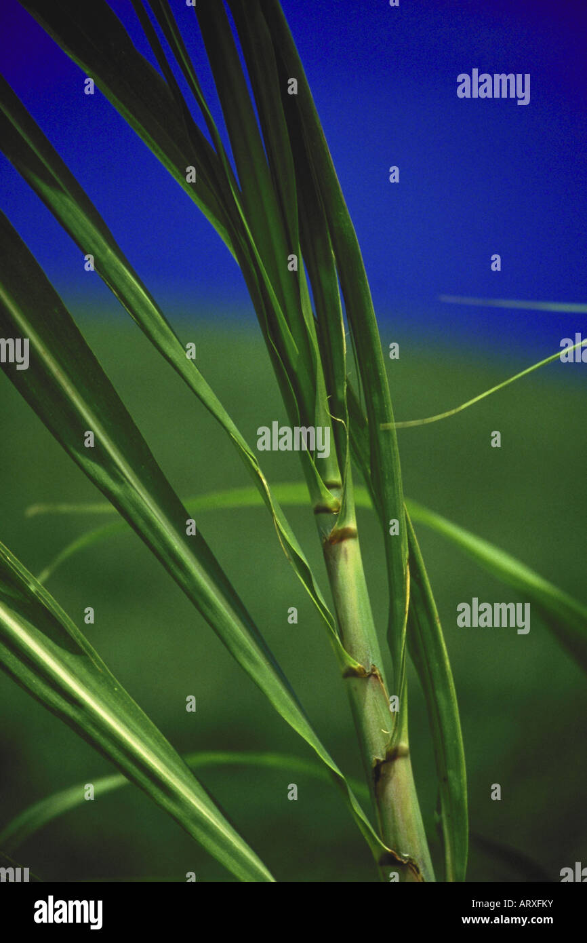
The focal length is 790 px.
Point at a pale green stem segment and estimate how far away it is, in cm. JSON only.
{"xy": [375, 703], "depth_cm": 63.4}
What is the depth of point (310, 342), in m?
0.63
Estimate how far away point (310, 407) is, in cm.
64.3
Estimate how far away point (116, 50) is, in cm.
60.9
